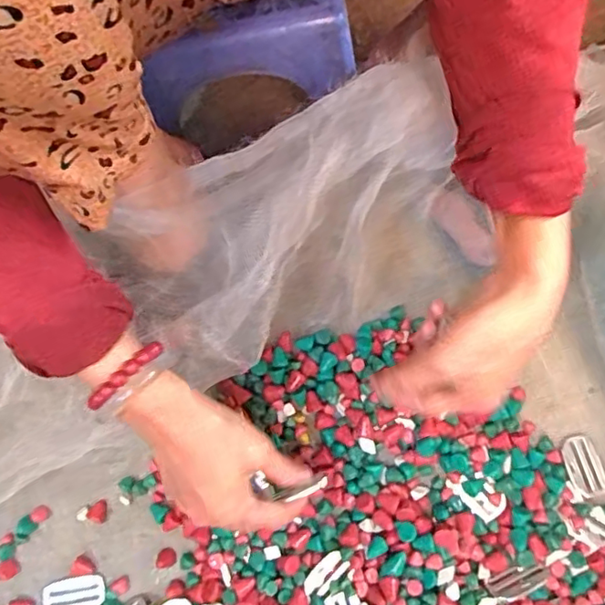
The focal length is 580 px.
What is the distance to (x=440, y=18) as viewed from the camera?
12.13 inches

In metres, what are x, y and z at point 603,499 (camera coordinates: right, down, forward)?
(0.232, 0.152, 0.431)

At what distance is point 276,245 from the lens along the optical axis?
1.302 ft

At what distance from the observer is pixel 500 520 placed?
0.43 metres

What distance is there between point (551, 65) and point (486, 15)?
0.04 meters

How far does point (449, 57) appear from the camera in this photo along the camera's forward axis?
0.31m

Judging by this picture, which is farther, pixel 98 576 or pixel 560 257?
pixel 98 576

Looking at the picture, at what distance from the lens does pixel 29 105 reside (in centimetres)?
23.2

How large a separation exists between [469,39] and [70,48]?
7.65 inches

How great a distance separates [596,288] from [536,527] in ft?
0.60

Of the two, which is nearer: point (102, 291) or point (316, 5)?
point (102, 291)

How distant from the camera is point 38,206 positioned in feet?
1.16

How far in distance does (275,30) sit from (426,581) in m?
0.46

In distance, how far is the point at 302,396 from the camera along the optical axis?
0.46 m

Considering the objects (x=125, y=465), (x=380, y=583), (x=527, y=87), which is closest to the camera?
(x=527, y=87)

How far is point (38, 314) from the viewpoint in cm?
34.0

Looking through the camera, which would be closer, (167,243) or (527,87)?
(527,87)

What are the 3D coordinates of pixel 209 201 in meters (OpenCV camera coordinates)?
(-0.067, -0.073, 0.429)

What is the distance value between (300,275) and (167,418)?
0.515 ft

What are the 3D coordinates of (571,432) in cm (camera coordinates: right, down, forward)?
(21.6, 10.5, 45.3)

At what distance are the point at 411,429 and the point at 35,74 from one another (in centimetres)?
35.0

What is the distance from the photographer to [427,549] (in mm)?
418

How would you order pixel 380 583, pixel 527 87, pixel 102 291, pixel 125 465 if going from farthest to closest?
pixel 125 465 → pixel 380 583 → pixel 102 291 → pixel 527 87
